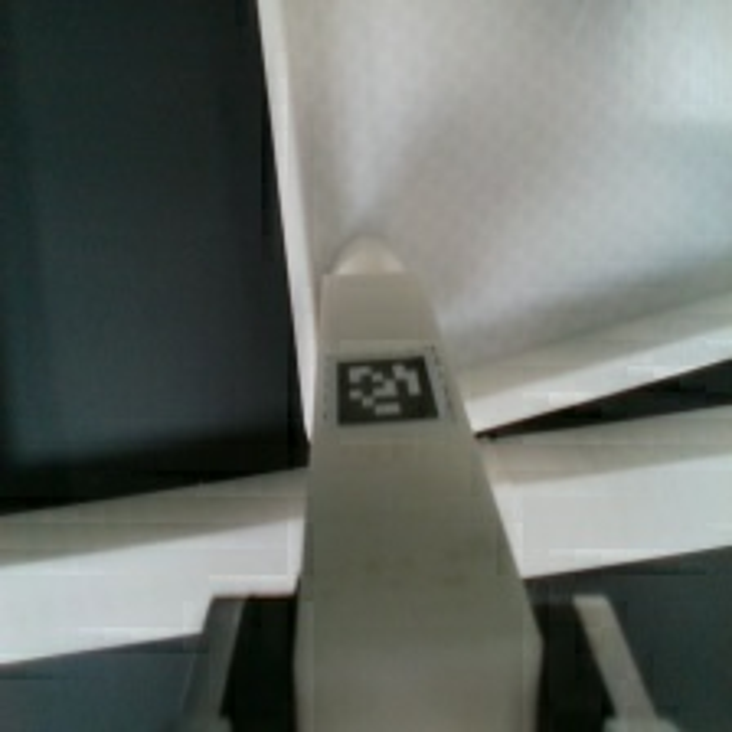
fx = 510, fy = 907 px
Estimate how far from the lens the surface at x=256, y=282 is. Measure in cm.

Around 19.8 centimeters

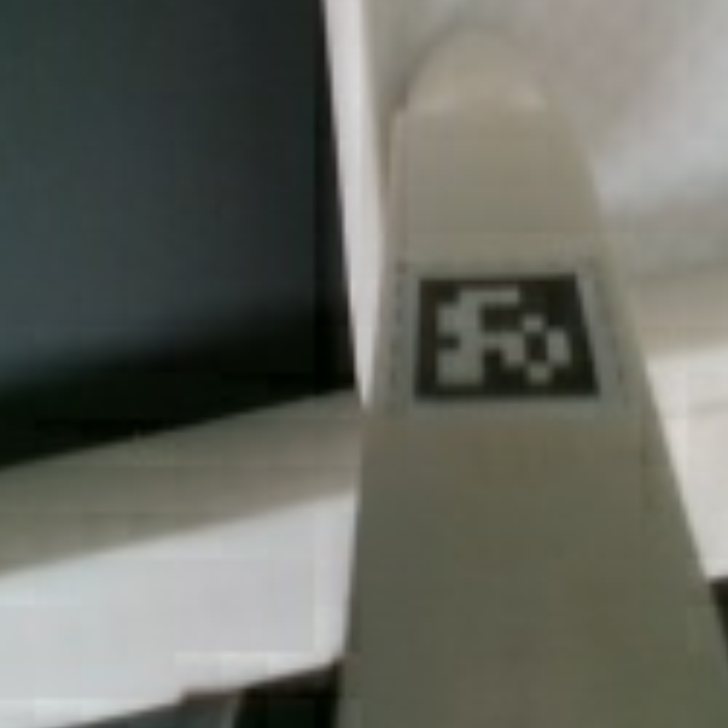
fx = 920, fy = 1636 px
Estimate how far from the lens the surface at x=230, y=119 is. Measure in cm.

Around 19.3 centimeters

